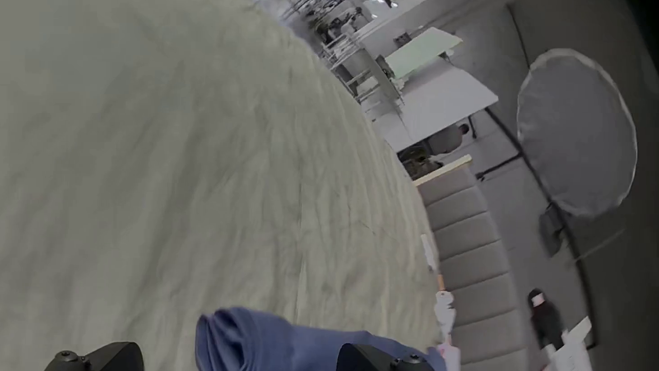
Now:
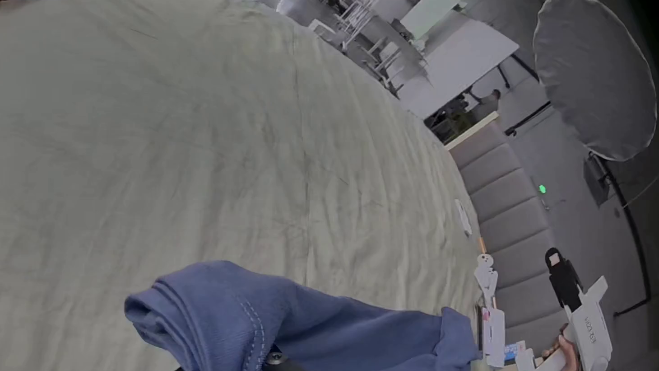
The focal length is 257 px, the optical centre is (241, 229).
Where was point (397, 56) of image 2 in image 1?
[375, 91]
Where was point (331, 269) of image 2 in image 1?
[323, 293]
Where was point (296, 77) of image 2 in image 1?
[291, 75]
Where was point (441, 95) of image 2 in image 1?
[410, 135]
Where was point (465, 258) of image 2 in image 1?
[429, 293]
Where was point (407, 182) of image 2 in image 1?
[386, 208]
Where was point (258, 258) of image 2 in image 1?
[240, 269]
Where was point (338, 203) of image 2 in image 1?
[330, 215]
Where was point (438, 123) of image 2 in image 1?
[403, 161]
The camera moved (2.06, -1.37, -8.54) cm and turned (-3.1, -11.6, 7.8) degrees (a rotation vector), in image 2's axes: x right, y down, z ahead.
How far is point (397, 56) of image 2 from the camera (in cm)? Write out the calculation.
Same point in image 1: (375, 91)
Lens distortion: too large to triangulate
Depth ≈ 298.1 cm
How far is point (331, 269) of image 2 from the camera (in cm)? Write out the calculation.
Same point in image 1: (323, 293)
Lens distortion: small
With the camera's turn undone = (323, 293) rotated by (3.1, 11.6, -7.8) degrees = (392, 267)
Parallax in x = 392 − 331 = 61 px
Pixels from centre = 392 − 241 = 151 px
Depth = (focal length × move right − pixels from centre × move ahead) ÷ parallax = (257 × 2.06 − 151 × (-8.54)) ÷ 61 = (529.42 − (-1289.54)) ÷ 61 = 1818.96 ÷ 61 = 29.8 cm
